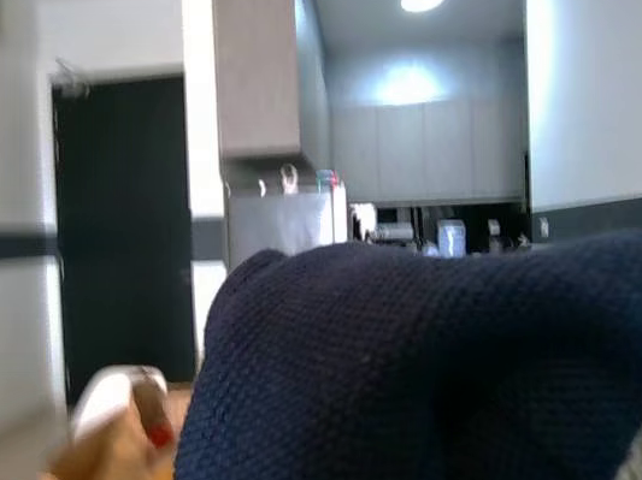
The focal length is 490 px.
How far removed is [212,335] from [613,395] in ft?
0.20

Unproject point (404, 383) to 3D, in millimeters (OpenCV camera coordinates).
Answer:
(11, 20, 68)

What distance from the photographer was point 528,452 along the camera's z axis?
0.221 feet

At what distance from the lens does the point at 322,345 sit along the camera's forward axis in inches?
2.85

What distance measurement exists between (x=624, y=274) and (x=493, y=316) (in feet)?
0.07

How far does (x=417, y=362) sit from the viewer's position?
0.223 feet

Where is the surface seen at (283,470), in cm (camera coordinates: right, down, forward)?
(-0.5, 3.2, 6.7)

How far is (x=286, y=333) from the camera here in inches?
3.00

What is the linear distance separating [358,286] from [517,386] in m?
0.03

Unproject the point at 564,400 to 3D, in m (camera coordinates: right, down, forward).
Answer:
(0.034, 0.022, 0.068)

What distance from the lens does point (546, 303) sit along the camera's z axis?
0.07 m

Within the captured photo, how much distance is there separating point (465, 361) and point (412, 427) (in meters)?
0.01

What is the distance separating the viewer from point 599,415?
6.7cm

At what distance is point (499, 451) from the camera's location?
0.07 metres

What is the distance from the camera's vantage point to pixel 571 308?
68 millimetres

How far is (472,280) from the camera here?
0.07 m

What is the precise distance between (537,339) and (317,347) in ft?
0.10
